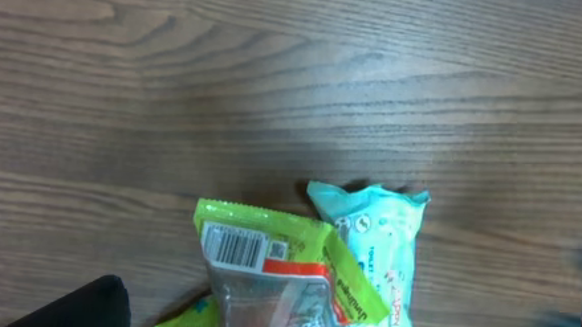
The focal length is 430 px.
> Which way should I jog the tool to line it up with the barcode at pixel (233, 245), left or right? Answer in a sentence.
Relative to my fingers, the barcode at pixel (233, 245) is on my left.
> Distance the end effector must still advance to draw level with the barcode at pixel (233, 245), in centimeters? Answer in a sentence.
The gripper's remaining advance to be level with the barcode at pixel (233, 245) is 12.4 centimetres.
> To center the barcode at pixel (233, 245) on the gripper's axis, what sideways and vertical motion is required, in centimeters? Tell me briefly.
It's 6.5 centimetres left and 8.4 centimetres down.
